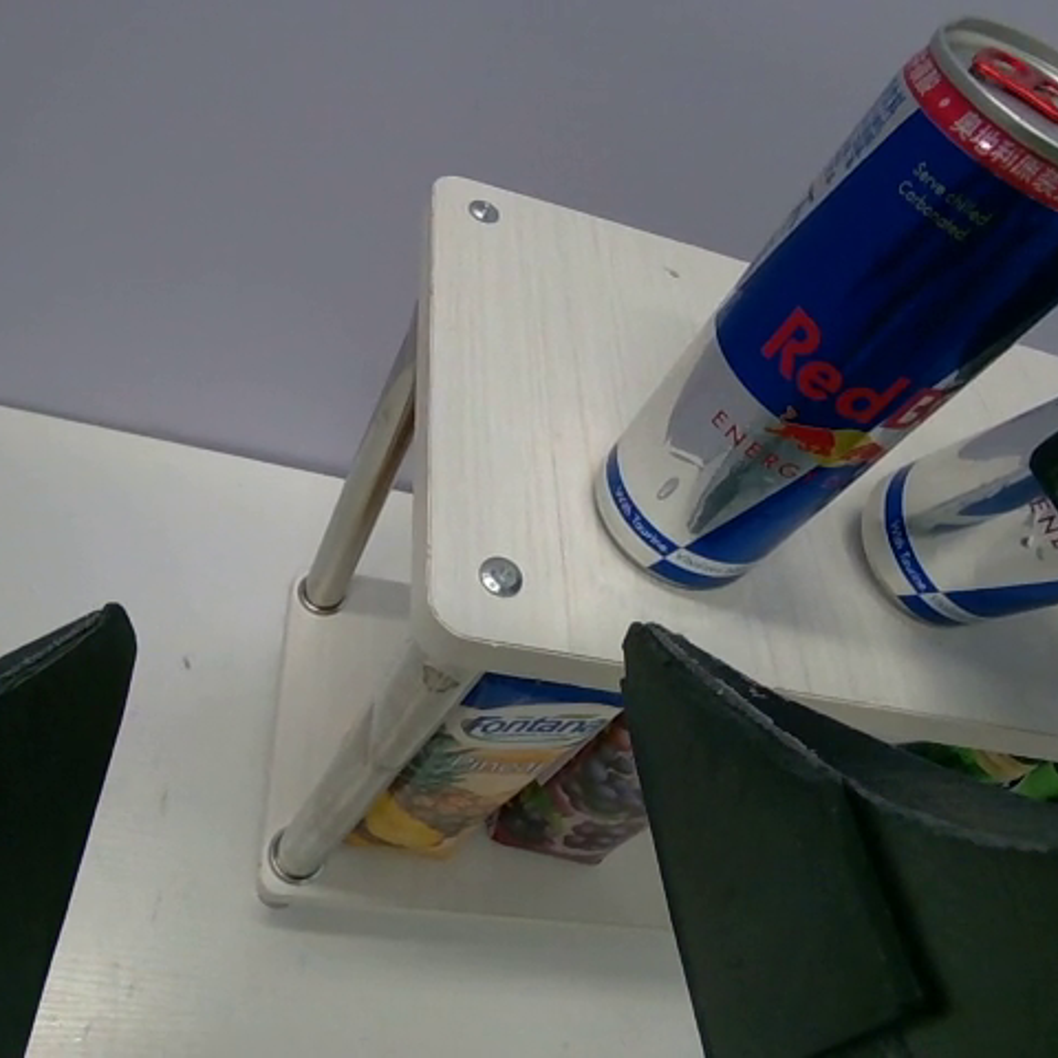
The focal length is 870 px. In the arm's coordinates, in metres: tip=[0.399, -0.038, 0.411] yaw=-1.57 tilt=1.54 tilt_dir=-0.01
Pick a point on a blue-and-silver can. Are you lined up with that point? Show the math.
Blue-and-silver can: at (964, 208)
Going straight down, the gripper lands at: (171, 1007)
Offset right in the image: about 0.084 m
Offset up in the image: about 0.060 m
Image right, in the arm's axes = (cos(yaw), sin(yaw)) = (cos(-1.57), sin(-1.57)) = (0.001, -1.000)
Image up, in the arm's axes = (-sin(yaw), cos(yaw)) = (1.000, 0.001)
Move = offset right * image right + offset up * image up = 0.084 * (0.001, -1.000) + 0.060 * (1.000, 0.001) = (0.060, -0.084) m
Target = tip + move = (0.399, -0.038) + (0.060, -0.084) = (0.459, -0.122) m
Length of the move = sqrt(0.060^2 + (-0.084)^2) = 0.103 m
Lined up (within 0.02 m)? 0.103 >= 0.02, so no
